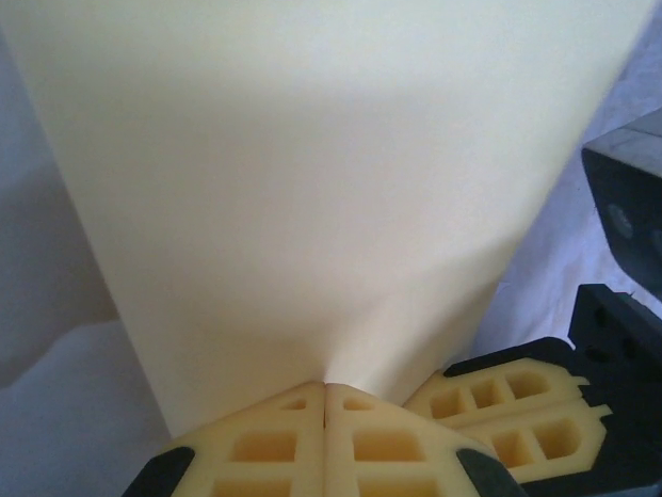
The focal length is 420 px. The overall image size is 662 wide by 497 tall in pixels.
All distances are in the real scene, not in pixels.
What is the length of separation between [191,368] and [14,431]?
28mm

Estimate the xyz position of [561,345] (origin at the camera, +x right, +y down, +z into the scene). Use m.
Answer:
(0.071, 0.030, 0.129)

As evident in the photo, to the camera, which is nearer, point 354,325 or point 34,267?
point 34,267

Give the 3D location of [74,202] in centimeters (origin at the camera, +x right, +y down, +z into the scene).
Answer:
(-4.0, -0.7, 6.4)

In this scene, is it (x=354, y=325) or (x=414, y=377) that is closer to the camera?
(x=354, y=325)

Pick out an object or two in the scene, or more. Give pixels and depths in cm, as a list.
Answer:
- yellow paper (308,174): 7.6 cm

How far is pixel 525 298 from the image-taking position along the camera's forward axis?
19.1 centimetres

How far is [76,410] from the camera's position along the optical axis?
69 mm

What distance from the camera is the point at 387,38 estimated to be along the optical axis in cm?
8.2

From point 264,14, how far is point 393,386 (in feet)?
0.297

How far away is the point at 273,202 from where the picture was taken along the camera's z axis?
73mm

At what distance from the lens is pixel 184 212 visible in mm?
65

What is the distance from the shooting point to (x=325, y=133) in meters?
0.076

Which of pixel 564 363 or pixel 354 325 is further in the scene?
pixel 564 363

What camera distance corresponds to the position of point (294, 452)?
0.066 m

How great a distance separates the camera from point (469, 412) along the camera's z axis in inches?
4.73

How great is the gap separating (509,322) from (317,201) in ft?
0.456

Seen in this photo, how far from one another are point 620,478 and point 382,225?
0.074 meters
